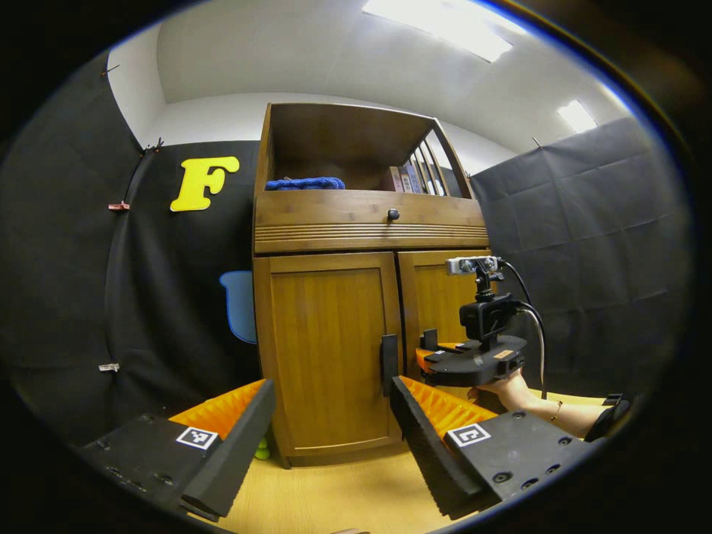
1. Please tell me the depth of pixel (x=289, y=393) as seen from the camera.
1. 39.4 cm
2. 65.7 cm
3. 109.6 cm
1. 39.4 cm
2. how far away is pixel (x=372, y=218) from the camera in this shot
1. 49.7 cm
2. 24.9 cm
1. 49.7 cm
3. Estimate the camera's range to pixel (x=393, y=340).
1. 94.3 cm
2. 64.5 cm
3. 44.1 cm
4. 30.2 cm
3. 44.1 cm
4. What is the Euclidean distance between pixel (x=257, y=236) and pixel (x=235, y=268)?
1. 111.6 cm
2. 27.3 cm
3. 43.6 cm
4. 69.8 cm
3. 43.6 cm
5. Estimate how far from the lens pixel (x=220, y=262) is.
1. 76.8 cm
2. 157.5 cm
1. 76.8 cm
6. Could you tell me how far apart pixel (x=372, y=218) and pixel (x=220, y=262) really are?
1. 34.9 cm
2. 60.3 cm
2. 60.3 cm
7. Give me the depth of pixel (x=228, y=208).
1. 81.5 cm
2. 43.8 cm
1. 81.5 cm
